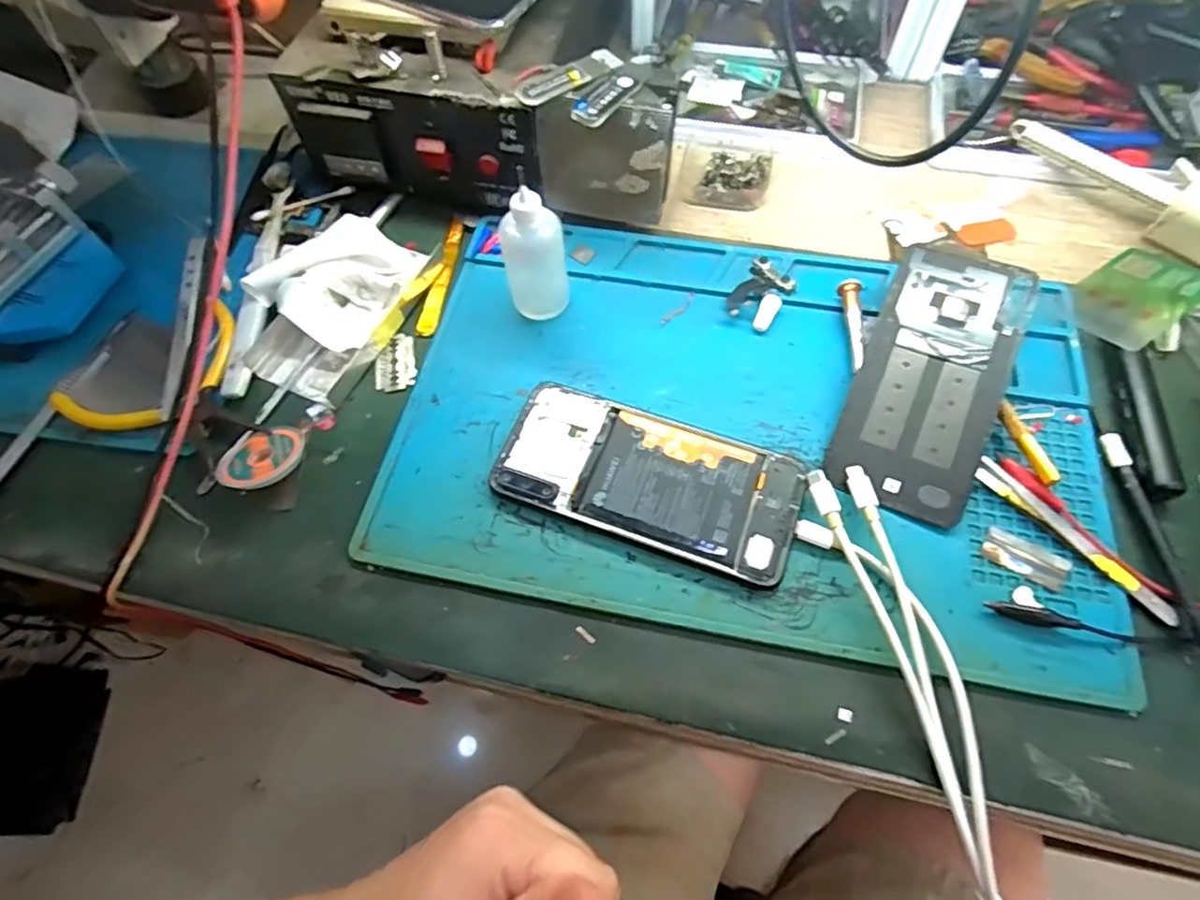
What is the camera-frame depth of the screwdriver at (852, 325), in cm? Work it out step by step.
Edge pixels: (851, 278), (854, 372)
True size across the view: about 5.6 cm
Size in the image = sqrt((854 - 851)^2 + (372 - 278)^2) = 94 px
Focal length: about 600 px
Depth = focal length * true size / size in the image = 600 * 5.6 / 94 = 35.7 cm
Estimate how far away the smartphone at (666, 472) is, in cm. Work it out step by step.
Edge pixels: (511, 430), (793, 533)
True size across the view: about 16.0 cm
Size in the image = sqrt((793 - 511)^2 + (533 - 430)^2) = 300 px
Depth = focal length * true size / size in the image = 600 * 16.0 / 300 = 32.0 cm
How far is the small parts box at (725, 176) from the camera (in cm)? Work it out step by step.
Edge pixels: (693, 186), (768, 186)
True size across the view: about 5.3 cm
Size in the image = 768 - 693 = 75 px
Depth = focal length * true size / size in the image = 600 * 5.3 / 75 = 42.4 cm
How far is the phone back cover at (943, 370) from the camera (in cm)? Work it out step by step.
Edge pixels: (977, 256), (886, 506)
True size across the view: about 14.5 cm
Size in the image = sqrt((977 - 886)^2 + (506 - 256)^2) = 266 px
Depth = focal length * true size / size in the image = 600 * 14.5 / 266 = 32.7 cm
